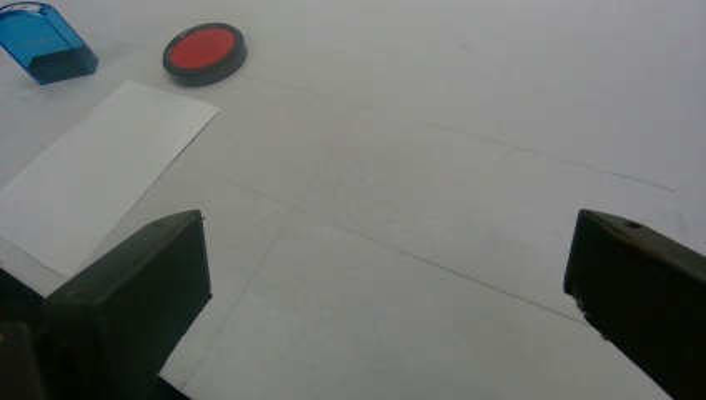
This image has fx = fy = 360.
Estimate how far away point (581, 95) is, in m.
0.239
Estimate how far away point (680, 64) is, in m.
0.243
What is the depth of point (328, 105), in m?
0.261
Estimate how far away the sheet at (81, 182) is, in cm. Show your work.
Real span ≈ 14.7 cm
Edges: (22, 249), (163, 90)
Span in pixels = sqrt((163 - 22)^2 + (249 - 90)^2) = 213 px
Depth = focal length * real span / span in pixels = 360 * 14.7 / 213 = 24.8 cm
